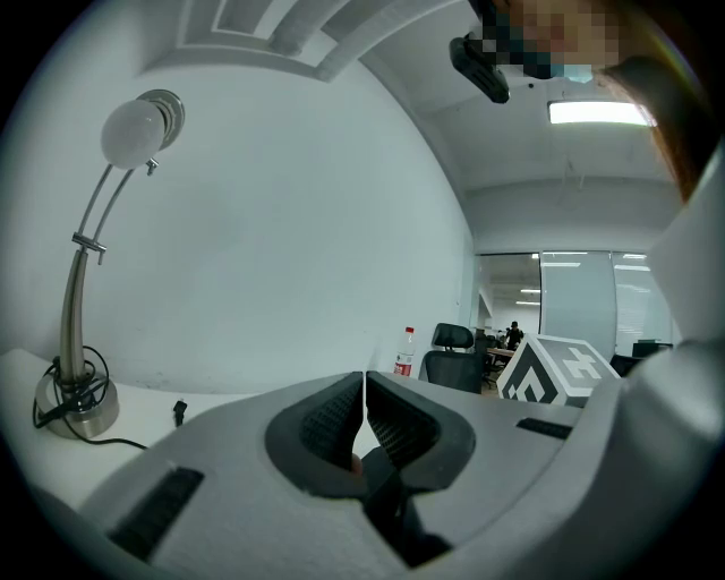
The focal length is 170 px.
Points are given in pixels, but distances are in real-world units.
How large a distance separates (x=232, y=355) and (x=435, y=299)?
1.14 meters

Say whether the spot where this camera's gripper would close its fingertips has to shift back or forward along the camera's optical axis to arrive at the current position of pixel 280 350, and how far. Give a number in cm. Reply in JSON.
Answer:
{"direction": "forward", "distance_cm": 29.6}

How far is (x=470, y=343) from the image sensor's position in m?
1.17

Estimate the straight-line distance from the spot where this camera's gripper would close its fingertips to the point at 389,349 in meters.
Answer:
0.69

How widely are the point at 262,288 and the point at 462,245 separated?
1.96 metres

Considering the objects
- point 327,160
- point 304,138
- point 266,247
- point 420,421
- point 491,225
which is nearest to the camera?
point 420,421

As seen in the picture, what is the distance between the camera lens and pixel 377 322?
2.241ft

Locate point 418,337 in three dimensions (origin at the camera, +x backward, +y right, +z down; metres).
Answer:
(-0.968, 0.326, 0.285)

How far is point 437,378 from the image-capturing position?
1.00 meters

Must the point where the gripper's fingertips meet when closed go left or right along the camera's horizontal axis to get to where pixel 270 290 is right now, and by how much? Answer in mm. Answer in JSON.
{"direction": "left", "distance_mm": 235}

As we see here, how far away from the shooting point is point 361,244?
0.60m

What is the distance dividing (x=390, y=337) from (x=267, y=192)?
2.305ft

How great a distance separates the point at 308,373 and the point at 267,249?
1.192 feet

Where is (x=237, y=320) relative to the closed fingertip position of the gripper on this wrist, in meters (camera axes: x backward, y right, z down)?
(-0.222, -0.292, 0.016)

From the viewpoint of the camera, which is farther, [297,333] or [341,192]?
[341,192]

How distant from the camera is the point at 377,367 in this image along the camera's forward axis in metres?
0.70

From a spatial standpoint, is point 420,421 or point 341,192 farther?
point 341,192

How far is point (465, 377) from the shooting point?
1039 millimetres

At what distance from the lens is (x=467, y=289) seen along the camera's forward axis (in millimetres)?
1846

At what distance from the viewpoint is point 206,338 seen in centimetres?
28.3

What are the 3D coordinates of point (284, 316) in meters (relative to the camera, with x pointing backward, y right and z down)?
(-0.415, -0.203, 0.071)

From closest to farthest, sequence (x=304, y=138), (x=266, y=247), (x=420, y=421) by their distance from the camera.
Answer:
1. (x=420, y=421)
2. (x=266, y=247)
3. (x=304, y=138)

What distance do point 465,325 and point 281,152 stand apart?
7.249 feet

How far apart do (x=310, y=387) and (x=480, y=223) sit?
3.10 metres

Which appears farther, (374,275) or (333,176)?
(374,275)

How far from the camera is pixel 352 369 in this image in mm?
593

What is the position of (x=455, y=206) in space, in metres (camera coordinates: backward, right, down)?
(-1.560, 0.965, -0.863)
